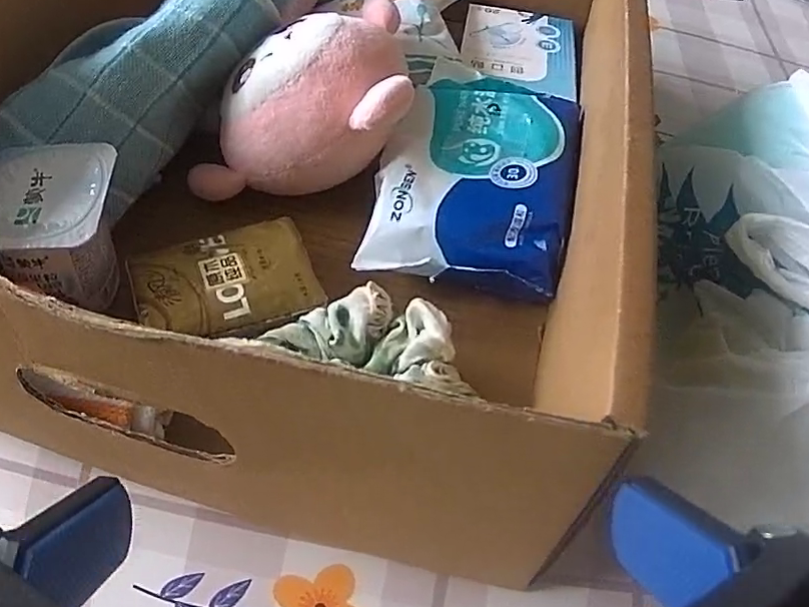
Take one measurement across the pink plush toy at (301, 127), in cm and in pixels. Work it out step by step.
Physical span: about 7.9 cm
Edge pixels: (276, 32), (319, 191)
Span in the image = sqrt((319 - 276)^2 + (191 - 32)^2) = 165 px
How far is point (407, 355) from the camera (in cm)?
27.2
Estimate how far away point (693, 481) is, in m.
0.249
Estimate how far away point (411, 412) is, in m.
0.179
